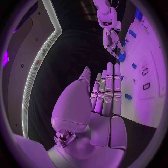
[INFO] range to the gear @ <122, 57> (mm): 217
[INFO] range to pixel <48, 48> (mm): 843
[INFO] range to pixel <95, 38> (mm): 748
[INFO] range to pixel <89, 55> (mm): 684
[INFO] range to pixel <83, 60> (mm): 676
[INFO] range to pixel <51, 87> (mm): 636
